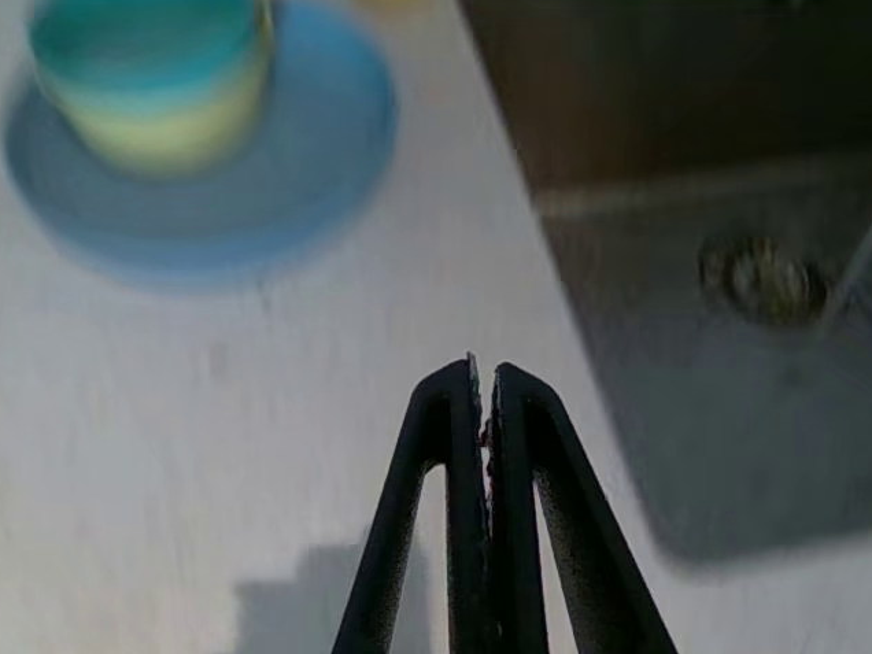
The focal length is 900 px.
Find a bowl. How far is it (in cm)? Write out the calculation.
Pixel: (150, 23)
Opposite edges: (34, 58), (272, 58)
Apparent size = 272 − 34 = 238 px
True size ≈ 11.1 cm
Depth = focal length × true size ÷ apparent size = 900 × 11.1 ÷ 238 = 42.0 cm
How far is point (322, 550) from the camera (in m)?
0.364
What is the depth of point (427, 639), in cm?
34.6
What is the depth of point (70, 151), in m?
0.454
